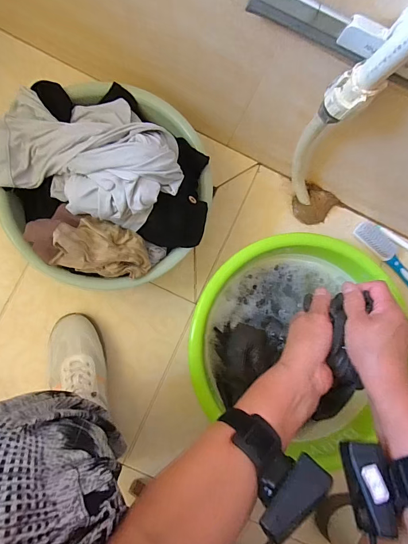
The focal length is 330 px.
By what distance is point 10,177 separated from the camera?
0.443 meters

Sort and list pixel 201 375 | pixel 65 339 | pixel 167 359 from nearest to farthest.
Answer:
1. pixel 201 375
2. pixel 65 339
3. pixel 167 359

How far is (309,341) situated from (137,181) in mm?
267

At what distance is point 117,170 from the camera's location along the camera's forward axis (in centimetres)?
39.1

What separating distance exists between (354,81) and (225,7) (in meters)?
0.170

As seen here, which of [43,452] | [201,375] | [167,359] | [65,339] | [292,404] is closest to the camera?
[43,452]

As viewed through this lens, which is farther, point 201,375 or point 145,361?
point 145,361

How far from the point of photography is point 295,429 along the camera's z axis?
33.4 cm

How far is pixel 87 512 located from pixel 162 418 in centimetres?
40.0

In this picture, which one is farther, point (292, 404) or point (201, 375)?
point (201, 375)

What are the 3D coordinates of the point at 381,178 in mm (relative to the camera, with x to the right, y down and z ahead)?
(290, -154, 554)

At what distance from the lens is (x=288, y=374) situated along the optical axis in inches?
13.71

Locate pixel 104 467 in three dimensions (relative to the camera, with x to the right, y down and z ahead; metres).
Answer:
(-0.072, 0.140, 0.240)

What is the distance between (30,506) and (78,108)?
1.613 ft

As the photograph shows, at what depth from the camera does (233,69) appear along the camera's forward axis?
44.8cm

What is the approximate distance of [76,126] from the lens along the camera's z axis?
0.432 meters

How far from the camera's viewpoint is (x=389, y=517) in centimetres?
28.9

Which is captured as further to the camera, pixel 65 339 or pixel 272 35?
pixel 65 339

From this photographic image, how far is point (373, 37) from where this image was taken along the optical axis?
31.3 centimetres

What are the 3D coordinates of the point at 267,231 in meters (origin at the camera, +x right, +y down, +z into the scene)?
(0.121, -0.078, 0.642)

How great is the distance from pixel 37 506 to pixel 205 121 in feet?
1.935

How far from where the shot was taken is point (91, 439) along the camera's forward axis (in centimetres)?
26.0

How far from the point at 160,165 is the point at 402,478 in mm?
393
